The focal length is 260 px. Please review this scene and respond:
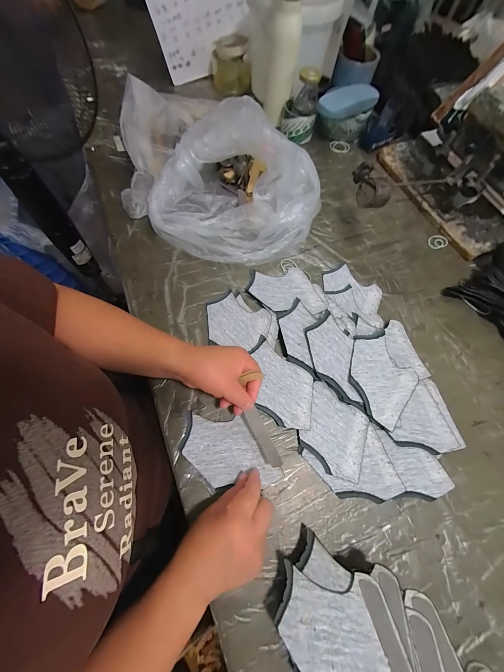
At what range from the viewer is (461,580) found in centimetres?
31.1

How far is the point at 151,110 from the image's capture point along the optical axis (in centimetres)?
48.3

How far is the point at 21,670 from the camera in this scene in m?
0.16

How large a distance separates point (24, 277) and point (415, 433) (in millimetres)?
535

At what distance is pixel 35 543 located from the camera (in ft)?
0.59

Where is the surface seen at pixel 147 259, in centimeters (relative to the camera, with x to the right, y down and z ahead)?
(-19.3, -14.2, 46.6)

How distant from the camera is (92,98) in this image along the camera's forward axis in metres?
0.64

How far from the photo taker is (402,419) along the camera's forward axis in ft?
1.23

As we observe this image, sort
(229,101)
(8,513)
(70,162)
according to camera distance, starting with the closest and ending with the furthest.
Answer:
1. (8,513)
2. (229,101)
3. (70,162)

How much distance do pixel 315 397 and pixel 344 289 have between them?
0.691 ft

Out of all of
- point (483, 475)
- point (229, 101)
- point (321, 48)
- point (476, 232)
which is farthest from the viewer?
point (321, 48)

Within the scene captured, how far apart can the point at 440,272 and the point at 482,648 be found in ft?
1.71

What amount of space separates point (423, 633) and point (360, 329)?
0.34 m

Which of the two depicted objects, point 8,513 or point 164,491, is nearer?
point 8,513

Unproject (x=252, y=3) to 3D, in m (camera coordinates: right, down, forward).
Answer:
(-0.001, -0.761, 0.563)

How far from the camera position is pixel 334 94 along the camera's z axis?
56.7 cm

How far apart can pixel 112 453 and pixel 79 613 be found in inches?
4.15

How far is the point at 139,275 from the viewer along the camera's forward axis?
1.486 ft

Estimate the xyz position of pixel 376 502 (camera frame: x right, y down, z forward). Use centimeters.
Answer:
(16.4, 21.8, 34.1)

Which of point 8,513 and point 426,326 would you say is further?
point 426,326

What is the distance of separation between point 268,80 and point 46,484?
33.29 inches

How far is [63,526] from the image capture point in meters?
0.20

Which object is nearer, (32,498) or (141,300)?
(32,498)
